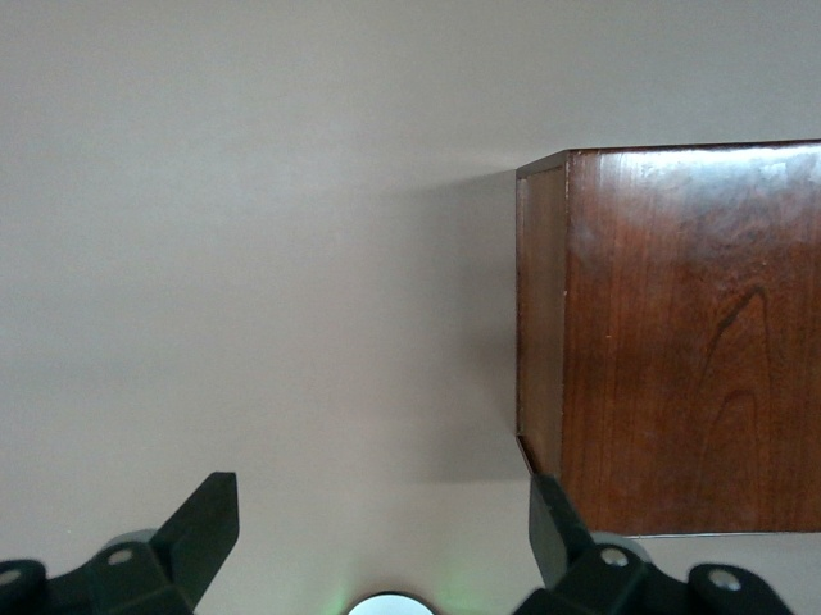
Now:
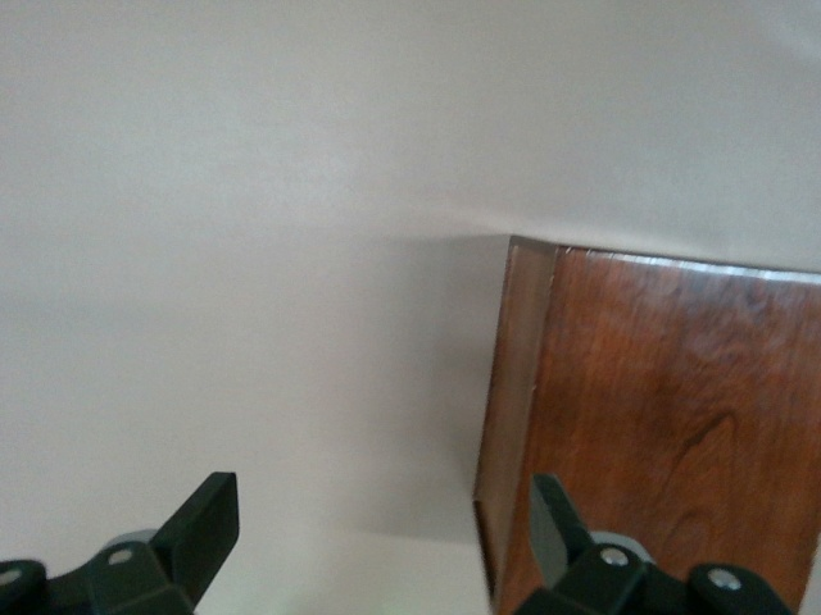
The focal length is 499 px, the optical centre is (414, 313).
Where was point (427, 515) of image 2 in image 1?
[475, 458]
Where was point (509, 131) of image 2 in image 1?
[500, 67]
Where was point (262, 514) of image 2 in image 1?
[315, 480]
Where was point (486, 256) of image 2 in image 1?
[495, 194]
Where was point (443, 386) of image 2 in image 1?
[471, 328]
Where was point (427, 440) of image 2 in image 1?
[464, 383]
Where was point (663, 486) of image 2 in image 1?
[703, 371]
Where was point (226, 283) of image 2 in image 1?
[248, 260]
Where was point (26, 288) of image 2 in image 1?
[59, 295]
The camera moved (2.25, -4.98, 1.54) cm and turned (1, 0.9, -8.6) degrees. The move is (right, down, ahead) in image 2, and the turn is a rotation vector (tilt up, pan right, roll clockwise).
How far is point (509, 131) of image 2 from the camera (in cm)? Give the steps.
In image 1: (500, 67)
Lens distortion: small
Without the rotation = (500, 67) rotated by (-1, -0.9, 8.6) degrees = (526, 93)
Disparity in y = 93 - 131 = -38 px
Pixels from centre = 93 - 313 = -220 px
Depth = (focal length × move down - pixels from centre × move ahead) / disparity = (499 × (-4.98) - (-220) × 1.54) / (-38) = (-2485.02 - (-338.8)) / (-38) = -2146.22 / (-38) = 56.5 cm
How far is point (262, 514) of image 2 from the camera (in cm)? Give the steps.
In image 1: (315, 480)
Lens distortion: small
Without the rotation = (315, 480) rotated by (-1, -0.9, 8.6) degrees = (281, 473)
Disparity in y = 473 - 514 = -41 px
Pixels from centre = 473 - 313 = 160 px
Depth = (focal length × move down - pixels from centre × move ahead) / disparity = (499 × (-4.98) - 160 × 1.54) / (-41) = (-2485.02 - 246.4) / (-41) = -2731.42 / (-41) = 66.6 cm
